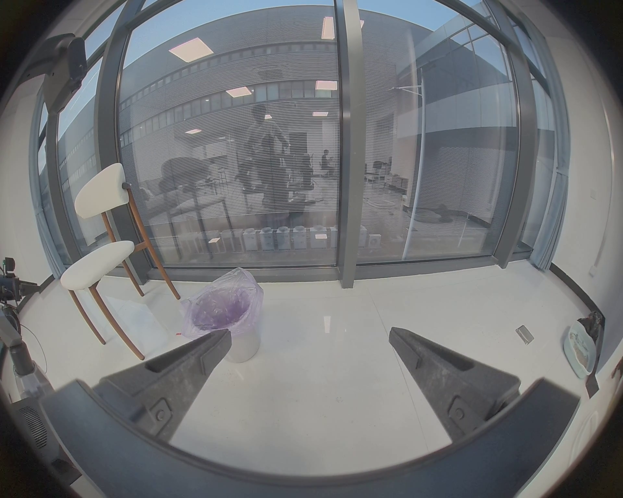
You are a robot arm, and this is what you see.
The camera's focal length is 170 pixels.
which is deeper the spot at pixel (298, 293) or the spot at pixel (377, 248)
spot at pixel (377, 248)

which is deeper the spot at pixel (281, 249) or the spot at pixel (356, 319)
spot at pixel (281, 249)

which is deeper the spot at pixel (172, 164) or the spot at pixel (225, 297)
spot at pixel (172, 164)

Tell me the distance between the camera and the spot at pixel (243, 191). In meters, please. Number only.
0.816

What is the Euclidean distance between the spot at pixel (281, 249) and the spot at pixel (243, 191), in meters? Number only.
0.411

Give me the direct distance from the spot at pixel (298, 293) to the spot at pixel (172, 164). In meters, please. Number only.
1.004

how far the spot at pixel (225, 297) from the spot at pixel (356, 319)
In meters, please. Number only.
0.547

